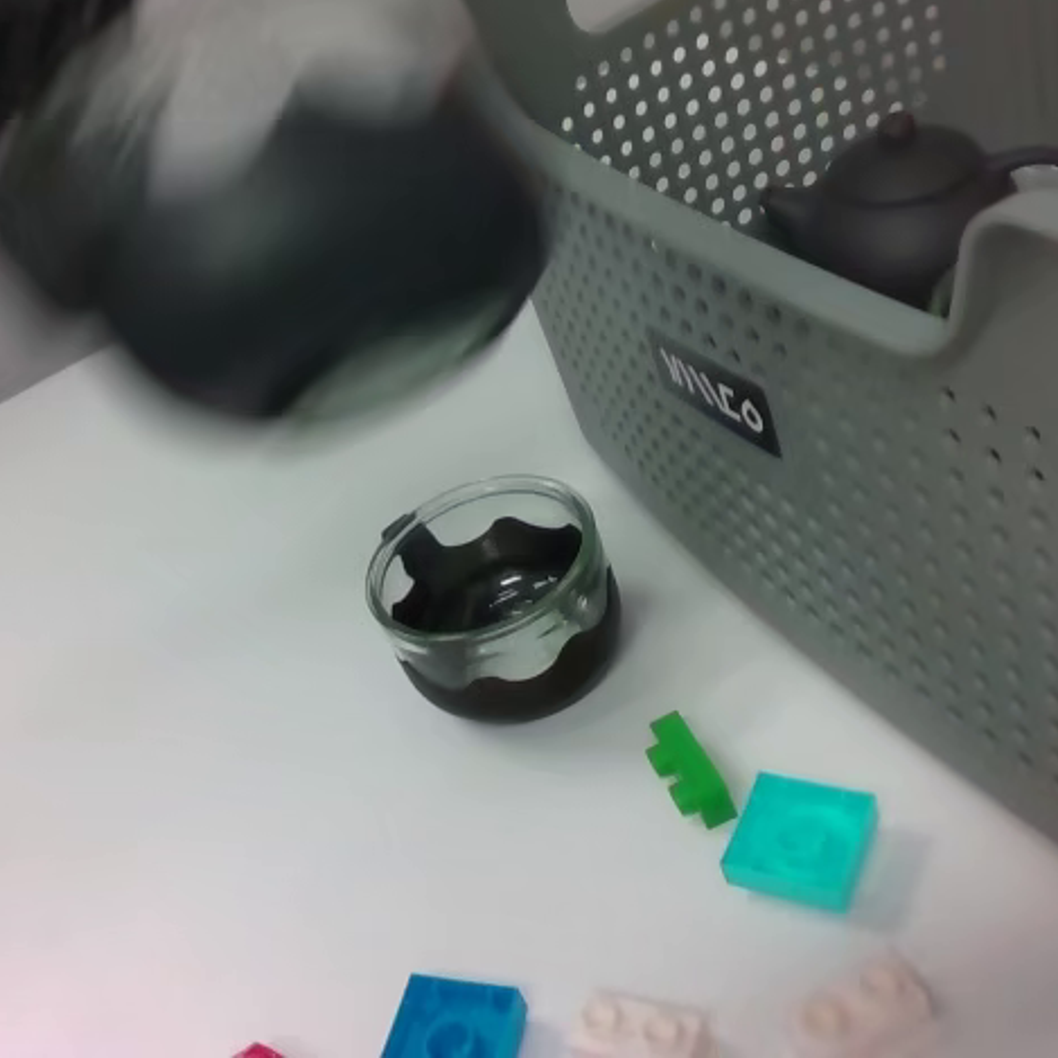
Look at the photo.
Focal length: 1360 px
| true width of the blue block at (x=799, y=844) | 3.3 centimetres. |
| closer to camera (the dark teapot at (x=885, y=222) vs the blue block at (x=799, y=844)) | The blue block. |
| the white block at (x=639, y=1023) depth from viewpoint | 34.4 centimetres. |
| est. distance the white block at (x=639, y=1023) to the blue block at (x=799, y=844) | 6.2 centimetres. |
